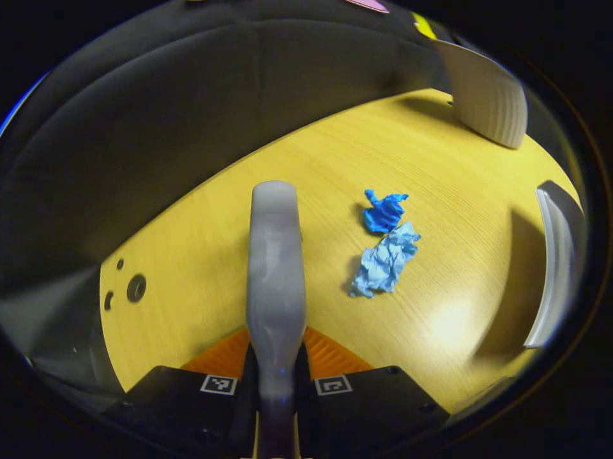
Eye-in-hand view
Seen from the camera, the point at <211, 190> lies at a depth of 26.4 cm.
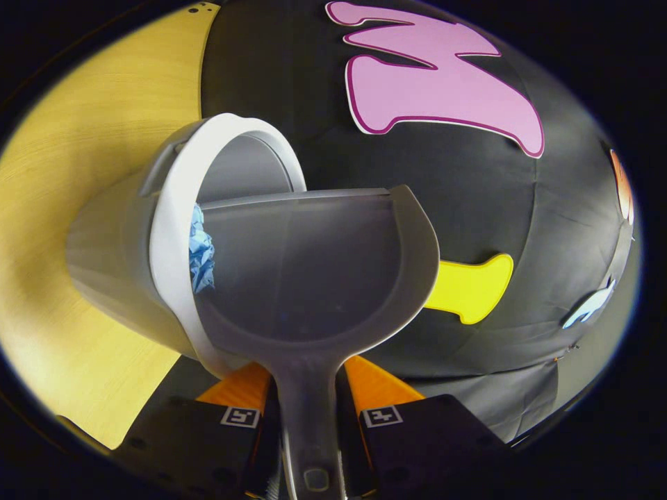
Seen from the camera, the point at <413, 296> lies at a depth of 15.3 cm.
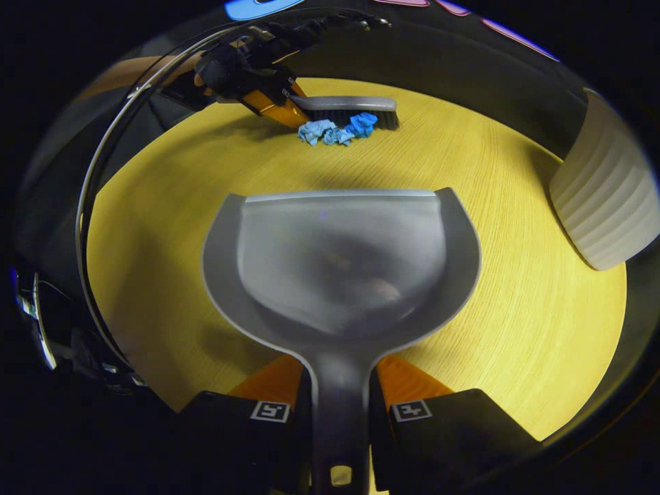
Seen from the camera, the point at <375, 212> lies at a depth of 18.0 cm.
